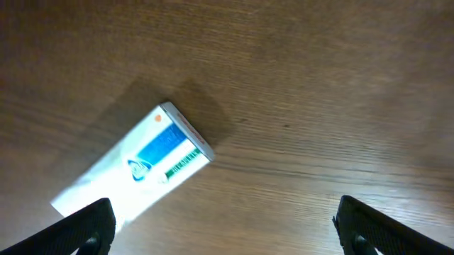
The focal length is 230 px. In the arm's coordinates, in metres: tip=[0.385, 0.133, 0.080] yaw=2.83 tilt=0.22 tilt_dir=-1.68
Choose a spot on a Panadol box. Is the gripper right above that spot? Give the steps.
Panadol box: pixel (163, 151)
Going straight down, the gripper lands at: (231, 143)
Gap right in the image ≈ -0.046 m
Gap up in the image ≈ 0.002 m
Image right, in the arm's axes = (cos(yaw), sin(yaw)) = (cos(2.83), sin(2.83)) = (-0.952, 0.307)
Image up, in the arm's axes = (-sin(yaw), cos(yaw)) = (-0.307, -0.952)
Move = gap right × image right + gap up × image up = -0.046 × (-0.952, 0.307) + 0.002 × (-0.307, -0.952) = (0.043, -0.016) m
New position = tip + move = (0.385, 0.133) + (0.043, -0.016) = (0.428, 0.117) m
Distance to move = √(0.043² + (-0.016)²) = 0.046 m
Lined up (within 0.02 m)? 0.046 ≥ 0.02, so no
